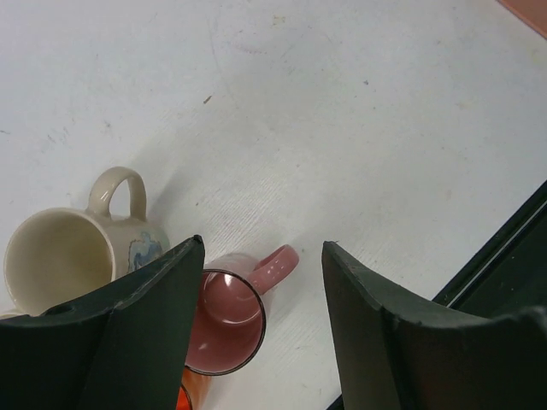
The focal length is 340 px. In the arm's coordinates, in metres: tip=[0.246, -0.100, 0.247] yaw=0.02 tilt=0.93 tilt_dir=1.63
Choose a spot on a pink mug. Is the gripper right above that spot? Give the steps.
Pink mug: pixel (226, 316)
Going straight down, the gripper lands at: (282, 233)
Offset right in the image ~ -0.062 m
Offset up in the image ~ -0.094 m
Image right, in the arm's axes = (cos(yaw), sin(yaw)) = (cos(0.02), sin(0.02)) = (1.000, 0.020)
Image up, in the arm's axes = (-sin(yaw), cos(yaw)) = (-0.020, 1.000)
Move = offset right * image right + offset up * image up = -0.062 * (1.000, 0.020) + (-0.094) * (-0.020, 1.000) = (-0.060, -0.095) m
Goal = tip + move = (0.246, -0.100) + (-0.060, -0.095) = (0.186, -0.195) m
Distance to move = sqrt((-0.060)**2 + (-0.095)**2) = 0.112 m
Lined up (within 0.02 m)? 0.112 >= 0.02, so no
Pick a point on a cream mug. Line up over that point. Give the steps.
Cream mug: pixel (60, 256)
Going straight down, the gripper lands at: (282, 233)
Offset right in the image ~ -0.199 m
Offset up in the image ~ -0.021 m
Image right, in the arm's axes = (cos(yaw), sin(yaw)) = (cos(0.02), sin(0.02)) = (1.000, 0.020)
Image up, in the arm's axes = (-sin(yaw), cos(yaw)) = (-0.020, 1.000)
Move = offset right * image right + offset up * image up = -0.199 * (1.000, 0.020) + (-0.021) * (-0.020, 1.000) = (-0.199, -0.025) m
Goal = tip + move = (0.246, -0.100) + (-0.199, -0.025) = (0.047, -0.125) m
Distance to move = sqrt((-0.199)**2 + (-0.025)**2) = 0.201 m
Lined up before the move (within 0.02 m)? 0.201 >= 0.02, so no
